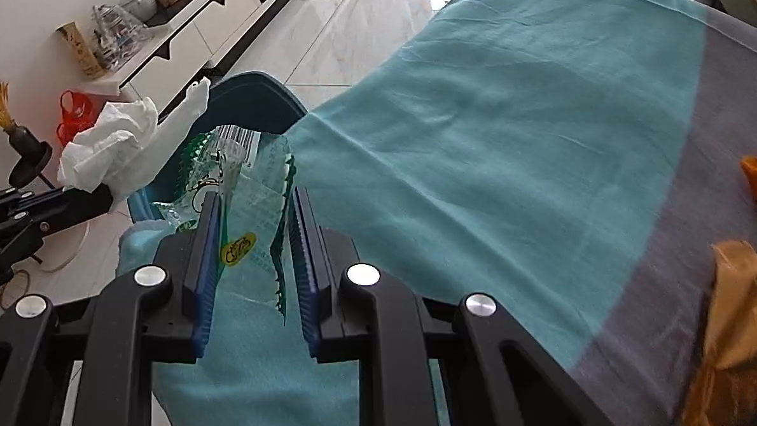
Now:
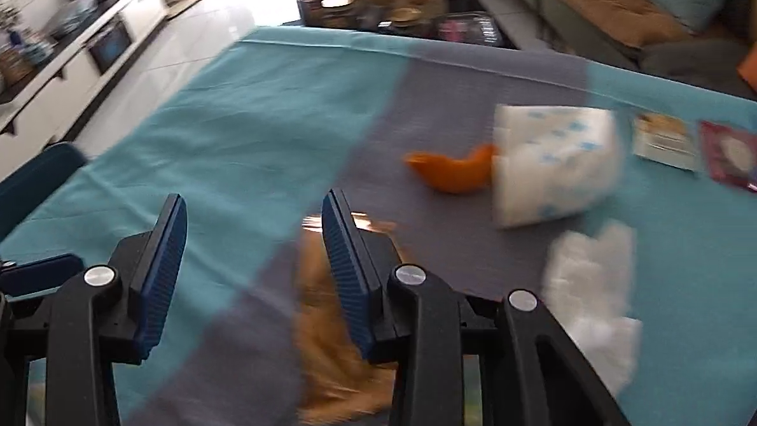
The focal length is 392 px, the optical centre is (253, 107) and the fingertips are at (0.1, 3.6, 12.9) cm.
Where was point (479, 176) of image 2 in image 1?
out of view
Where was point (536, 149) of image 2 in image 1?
out of view
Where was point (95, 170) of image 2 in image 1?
[333, 119]
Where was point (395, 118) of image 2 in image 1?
[713, 102]
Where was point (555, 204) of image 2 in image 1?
out of view
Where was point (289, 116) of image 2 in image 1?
[604, 75]
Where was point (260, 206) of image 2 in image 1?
[597, 204]
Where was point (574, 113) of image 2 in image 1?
out of view
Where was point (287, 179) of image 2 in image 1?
[625, 167]
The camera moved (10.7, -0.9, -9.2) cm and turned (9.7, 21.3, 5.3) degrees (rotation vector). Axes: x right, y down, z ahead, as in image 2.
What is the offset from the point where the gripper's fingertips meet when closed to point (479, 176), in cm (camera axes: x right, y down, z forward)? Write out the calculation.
In image 1: out of view, so can't triangulate
Depth ≈ 20.9 cm
Right of the camera ≈ 13.9 cm
Down from the camera ≈ 4.3 cm
From the fingertips = (right, down, depth) − fingertips = (13.9, 4.3, 20.9) − (0.1, 3.6, 12.9) = (13.8, 0.7, 8.0) cm
Between the fingers? no
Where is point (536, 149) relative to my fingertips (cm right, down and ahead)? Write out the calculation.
In image 1: out of view, so can't triangulate
Depth ≈ 18.3 cm
Right of the camera ≈ 16.4 cm
Down from the camera ≈ 2.5 cm
From the fingertips = (right, down, depth) − fingertips = (16.4, 2.5, 18.3) − (0.1, 3.6, 12.9) = (16.3, -1.1, 5.4) cm
Between the fingers? no
